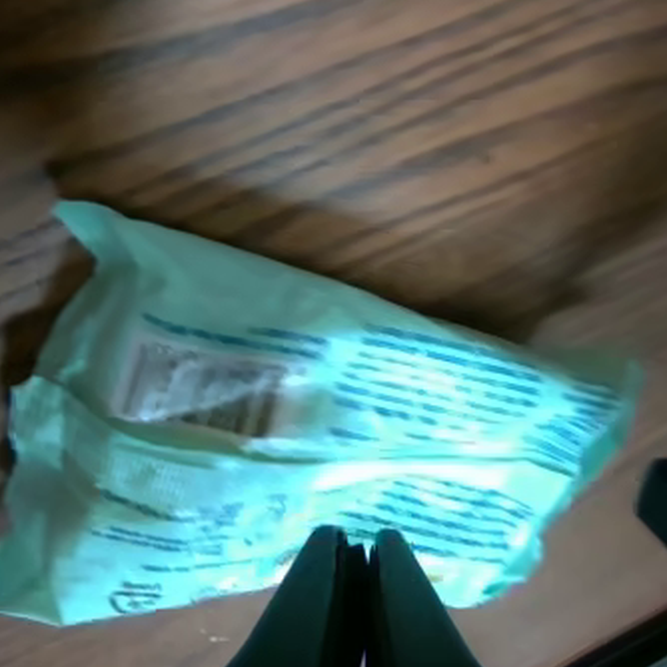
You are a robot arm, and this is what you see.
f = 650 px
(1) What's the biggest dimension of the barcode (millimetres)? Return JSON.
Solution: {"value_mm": 23}
